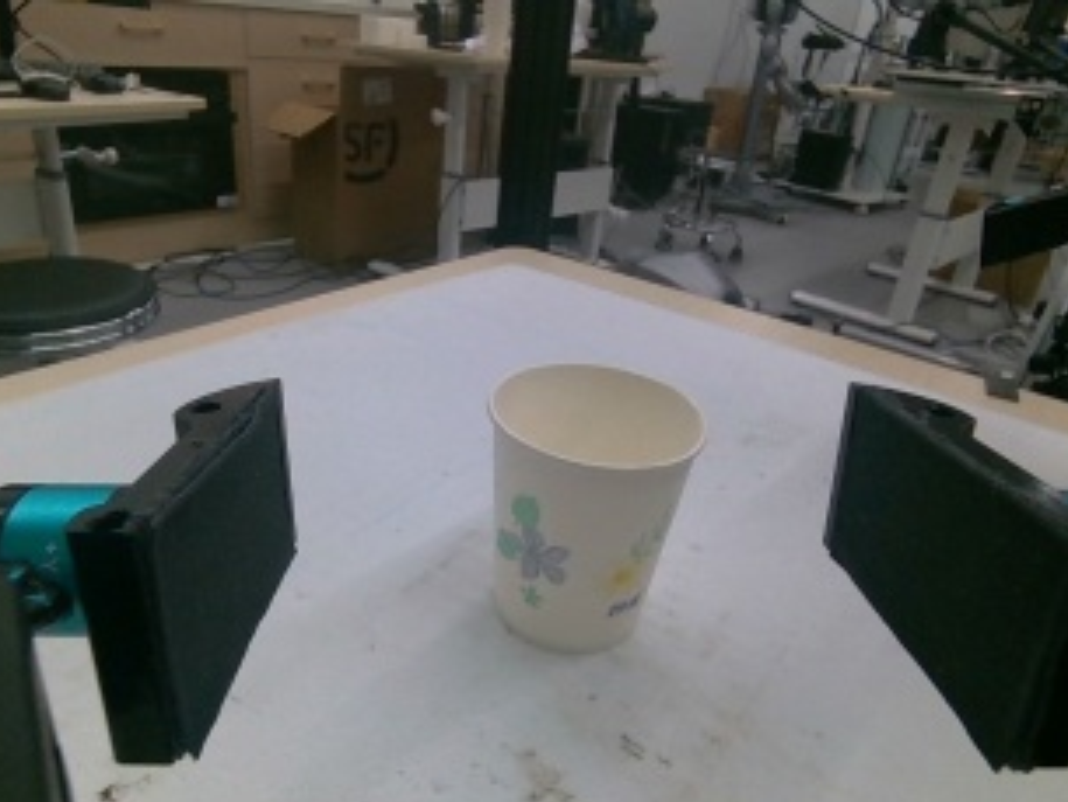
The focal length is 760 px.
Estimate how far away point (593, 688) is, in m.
0.247
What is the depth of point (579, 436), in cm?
27.4
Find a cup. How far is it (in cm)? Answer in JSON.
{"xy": [597, 506], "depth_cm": 22.2}
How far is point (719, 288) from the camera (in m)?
2.024
